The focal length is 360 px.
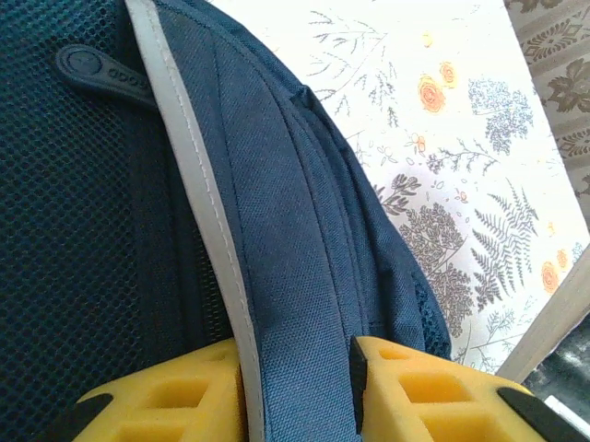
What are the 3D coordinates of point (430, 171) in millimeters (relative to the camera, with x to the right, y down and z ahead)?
(109, -41, 296)

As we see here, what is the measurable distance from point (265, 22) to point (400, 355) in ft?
0.728

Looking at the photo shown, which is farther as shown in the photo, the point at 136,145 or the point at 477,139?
the point at 477,139

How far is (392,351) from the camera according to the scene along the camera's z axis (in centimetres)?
8.0

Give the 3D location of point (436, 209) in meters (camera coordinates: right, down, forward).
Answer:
(0.113, -0.010, 0.293)

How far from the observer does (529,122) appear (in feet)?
1.346

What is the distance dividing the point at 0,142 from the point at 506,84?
0.454 metres

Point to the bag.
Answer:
[287,277]

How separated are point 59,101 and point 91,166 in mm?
17

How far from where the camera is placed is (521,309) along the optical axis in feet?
1.114

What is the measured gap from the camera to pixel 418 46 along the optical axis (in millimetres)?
315

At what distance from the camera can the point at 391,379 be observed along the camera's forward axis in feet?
0.220

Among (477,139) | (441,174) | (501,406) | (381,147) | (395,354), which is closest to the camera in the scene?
(501,406)

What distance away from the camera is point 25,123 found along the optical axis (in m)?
0.080

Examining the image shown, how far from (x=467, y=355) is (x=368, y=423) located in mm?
249

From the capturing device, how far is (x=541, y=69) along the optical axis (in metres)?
0.484

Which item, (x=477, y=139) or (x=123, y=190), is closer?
(x=123, y=190)

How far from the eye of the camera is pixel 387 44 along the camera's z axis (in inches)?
11.49
